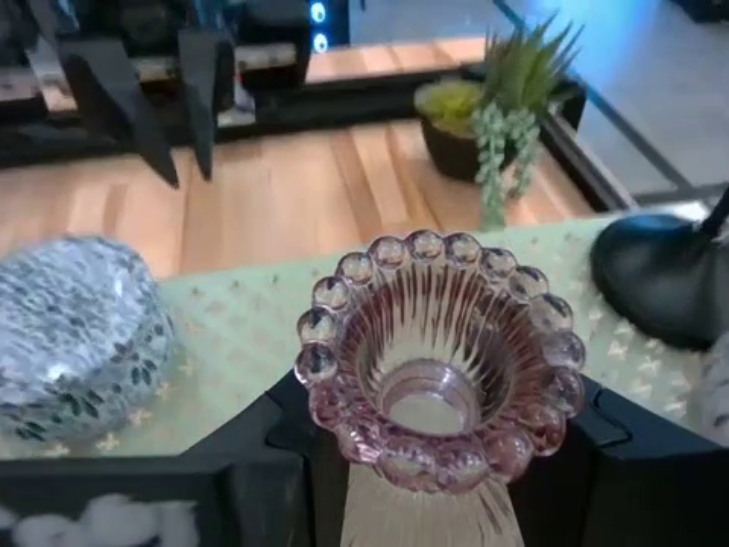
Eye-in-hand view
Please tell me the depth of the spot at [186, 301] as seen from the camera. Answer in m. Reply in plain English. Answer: From the lens, the spot at [186, 301] is about 0.196 meters away.
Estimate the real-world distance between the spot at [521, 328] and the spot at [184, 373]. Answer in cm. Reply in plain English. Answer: A string stretched from the spot at [521, 328] to the spot at [184, 373] would measure 13.5 centimeters.
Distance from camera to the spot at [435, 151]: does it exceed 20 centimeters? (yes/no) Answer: Yes.
